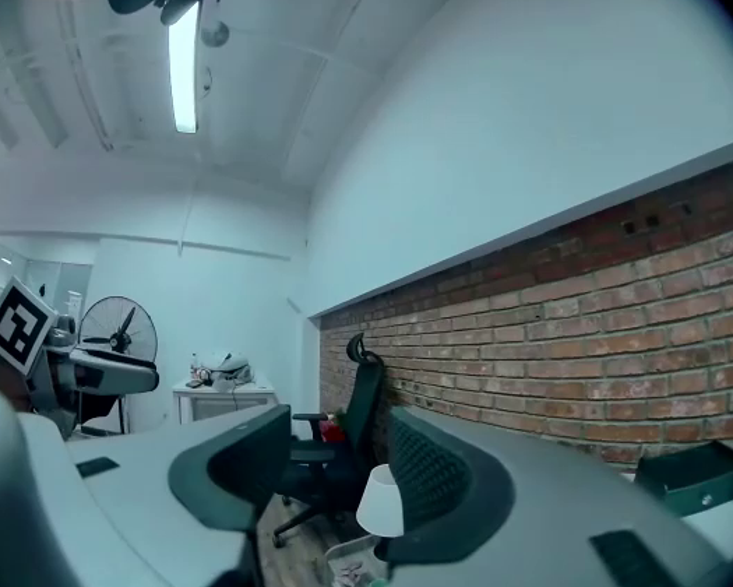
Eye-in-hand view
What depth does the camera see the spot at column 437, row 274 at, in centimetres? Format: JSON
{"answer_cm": 100.3}
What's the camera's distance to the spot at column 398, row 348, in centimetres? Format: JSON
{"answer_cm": 117.0}
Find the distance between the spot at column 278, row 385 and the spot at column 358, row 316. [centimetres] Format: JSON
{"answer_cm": 123.8}
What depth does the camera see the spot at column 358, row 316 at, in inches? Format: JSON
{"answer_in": 63.4}
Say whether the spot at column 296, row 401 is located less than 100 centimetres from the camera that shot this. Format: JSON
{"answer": false}
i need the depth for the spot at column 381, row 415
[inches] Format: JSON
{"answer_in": 46.7}
